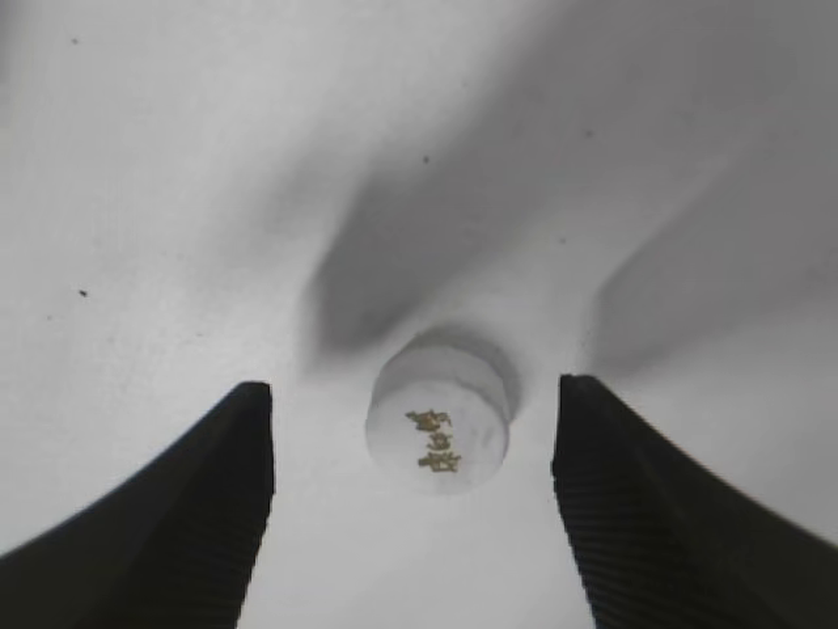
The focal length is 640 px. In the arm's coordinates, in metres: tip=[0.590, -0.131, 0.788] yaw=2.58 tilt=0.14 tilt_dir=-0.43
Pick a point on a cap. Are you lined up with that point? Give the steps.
Cap: at (437, 429)
Where the gripper would land: (416, 424)
Offset right in the image ≈ 0.004 m
Offset up in the image ≈ -0.001 m
Image right, in the arm's axes = (cos(yaw), sin(yaw)) = (cos(2.58), sin(2.58)) = (-0.846, 0.533)
Image up, in the arm's axes = (-sin(yaw), cos(yaw)) = (-0.533, -0.846)
Move = offset right × image right + offset up × image up = 0.004 × (-0.846, 0.533) + (-0.001) × (-0.533, -0.846) = (-0.003, 0.003) m
Goal = tip + move = (0.590, -0.131) + (-0.003, 0.003) = (0.587, -0.128) m
Length of the move = √((-0.003)² + 0.003²) = 0.004 m
Lined up (within 0.02 m)? 0.004 < 0.02, so yes
